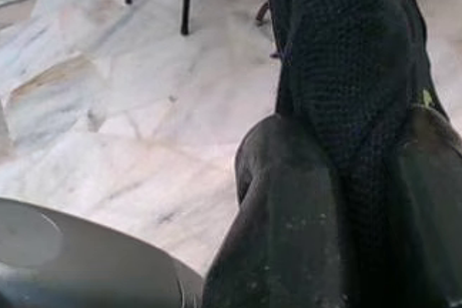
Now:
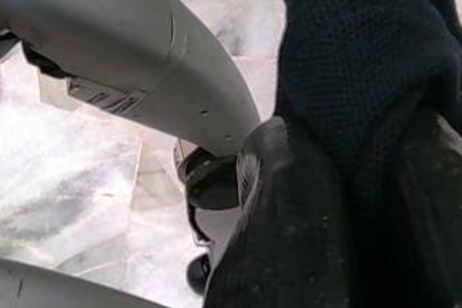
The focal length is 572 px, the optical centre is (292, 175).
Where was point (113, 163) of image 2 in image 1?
out of view
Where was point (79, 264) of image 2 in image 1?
out of view
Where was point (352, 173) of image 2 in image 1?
on the gripper
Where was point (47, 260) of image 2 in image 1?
out of view
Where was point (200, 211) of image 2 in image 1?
out of view
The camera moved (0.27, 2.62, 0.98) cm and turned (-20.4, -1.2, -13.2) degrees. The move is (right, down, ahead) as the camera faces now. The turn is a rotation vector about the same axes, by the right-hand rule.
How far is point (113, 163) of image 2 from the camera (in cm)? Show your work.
Same point in image 1: out of view, so can't triangulate
Estimated depth ~ 97.9 cm
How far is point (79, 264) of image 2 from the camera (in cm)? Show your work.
Same point in image 1: out of view, so can't triangulate
Estimated depth ~ 90.9 cm
